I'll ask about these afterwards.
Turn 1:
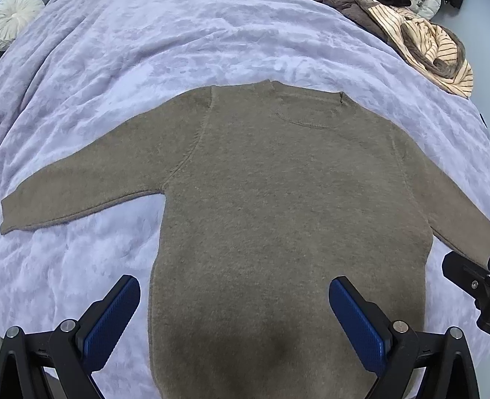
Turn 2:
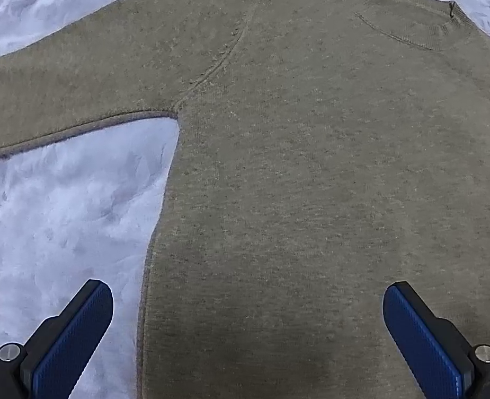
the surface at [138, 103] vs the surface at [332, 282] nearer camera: The surface at [332, 282]
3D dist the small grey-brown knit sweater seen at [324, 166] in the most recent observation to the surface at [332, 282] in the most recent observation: 3.6 inches
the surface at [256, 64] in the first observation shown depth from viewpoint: 15.1 inches
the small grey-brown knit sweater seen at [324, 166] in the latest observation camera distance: 10.0 inches
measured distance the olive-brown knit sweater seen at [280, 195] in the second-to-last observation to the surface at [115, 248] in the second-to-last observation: 9.6 inches
